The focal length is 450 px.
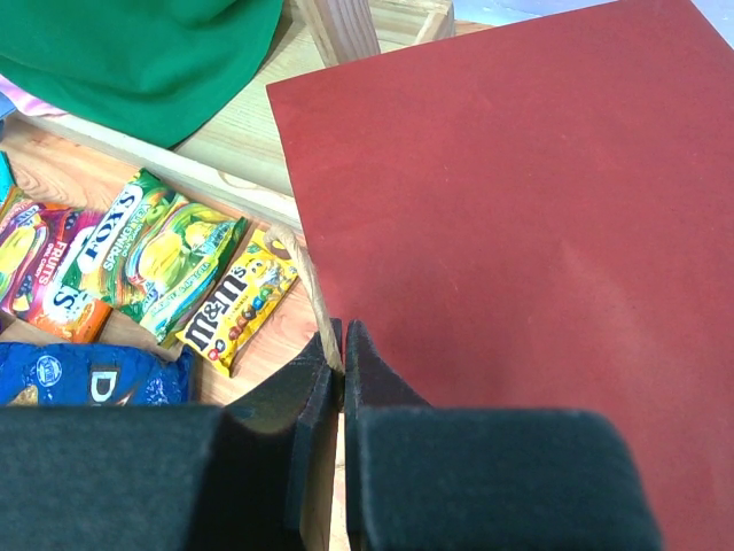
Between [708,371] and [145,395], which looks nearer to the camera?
[708,371]

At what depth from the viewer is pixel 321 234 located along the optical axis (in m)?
0.19

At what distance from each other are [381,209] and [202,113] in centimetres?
36.4

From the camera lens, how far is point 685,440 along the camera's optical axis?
0.15 metres

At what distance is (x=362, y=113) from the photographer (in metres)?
0.22

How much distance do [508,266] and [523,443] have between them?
158 mm

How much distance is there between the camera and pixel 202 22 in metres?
0.46

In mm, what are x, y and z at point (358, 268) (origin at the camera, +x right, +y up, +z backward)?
(-2, 2, -186)

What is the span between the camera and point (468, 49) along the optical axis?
0.24 m

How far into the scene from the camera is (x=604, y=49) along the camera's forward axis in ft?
0.75

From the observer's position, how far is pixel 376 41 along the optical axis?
333mm

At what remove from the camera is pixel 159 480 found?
0.098ft

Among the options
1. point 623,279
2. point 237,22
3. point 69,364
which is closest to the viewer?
point 623,279

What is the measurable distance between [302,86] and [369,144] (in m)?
0.06

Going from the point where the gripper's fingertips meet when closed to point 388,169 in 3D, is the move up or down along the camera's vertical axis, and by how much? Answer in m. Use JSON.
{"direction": "up", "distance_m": 0.067}

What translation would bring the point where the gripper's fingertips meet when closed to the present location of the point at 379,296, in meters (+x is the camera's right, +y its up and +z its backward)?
(0.013, 0.010, -0.031)

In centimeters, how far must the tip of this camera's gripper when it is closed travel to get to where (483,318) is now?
5.8

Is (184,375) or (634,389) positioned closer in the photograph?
(634,389)

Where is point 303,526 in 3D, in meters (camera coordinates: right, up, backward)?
(-0.009, -0.038, -0.066)

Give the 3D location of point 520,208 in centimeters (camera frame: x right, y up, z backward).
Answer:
(6.8, 2.8, -19.3)

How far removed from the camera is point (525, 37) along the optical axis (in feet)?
0.78

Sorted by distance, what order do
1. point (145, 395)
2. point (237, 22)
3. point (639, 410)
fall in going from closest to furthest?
point (639, 410), point (145, 395), point (237, 22)

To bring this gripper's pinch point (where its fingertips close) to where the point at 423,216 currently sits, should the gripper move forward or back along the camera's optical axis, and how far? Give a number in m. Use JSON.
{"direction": "forward", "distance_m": 0.045}

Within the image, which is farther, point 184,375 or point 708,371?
point 184,375

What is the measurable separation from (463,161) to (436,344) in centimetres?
8.8

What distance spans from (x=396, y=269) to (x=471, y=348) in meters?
0.04

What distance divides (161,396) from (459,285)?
29.0 centimetres
